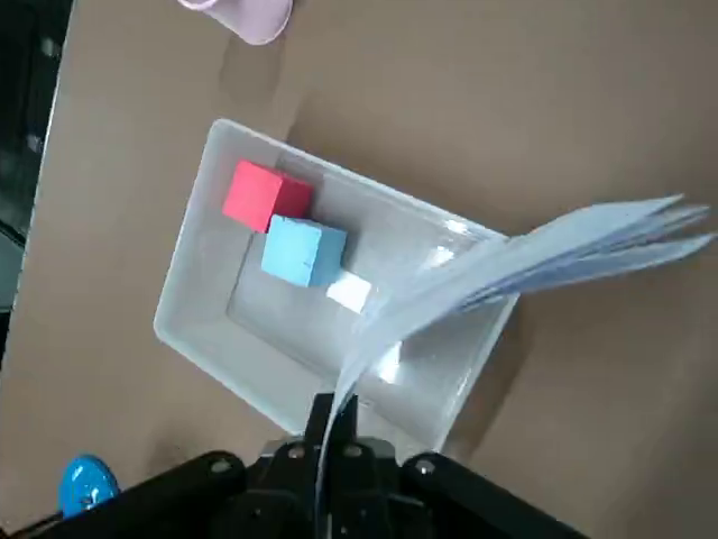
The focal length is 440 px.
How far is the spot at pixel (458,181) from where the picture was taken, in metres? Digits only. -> 0.425
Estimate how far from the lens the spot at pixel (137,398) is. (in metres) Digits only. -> 0.637
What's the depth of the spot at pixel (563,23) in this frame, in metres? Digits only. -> 0.378
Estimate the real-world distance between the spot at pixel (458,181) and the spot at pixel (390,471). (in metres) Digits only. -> 0.358
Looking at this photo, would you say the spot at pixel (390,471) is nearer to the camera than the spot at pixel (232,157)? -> yes
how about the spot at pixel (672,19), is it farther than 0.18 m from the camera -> yes
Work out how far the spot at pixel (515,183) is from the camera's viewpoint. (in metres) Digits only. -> 0.402
